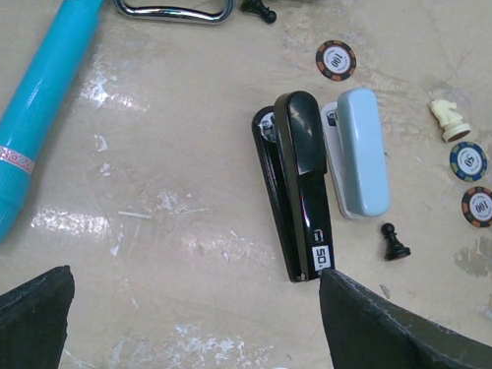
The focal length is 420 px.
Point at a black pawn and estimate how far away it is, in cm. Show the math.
Position in the image: (396, 250)
Opposite edges: (393, 226), (398, 258)
Size in pixels = √((398 − 393)² + (258 − 226)²) = 32 px
Actual size ≈ 2.9 cm
Distance = focal length × actual size ÷ size in pixels = 420 × 2.9 ÷ 32 = 38.1 cm
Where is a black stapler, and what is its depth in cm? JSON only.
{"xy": [286, 122], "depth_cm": 30.7}
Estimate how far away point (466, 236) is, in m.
0.40
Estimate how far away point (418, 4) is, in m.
0.42
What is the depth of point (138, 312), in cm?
33.2
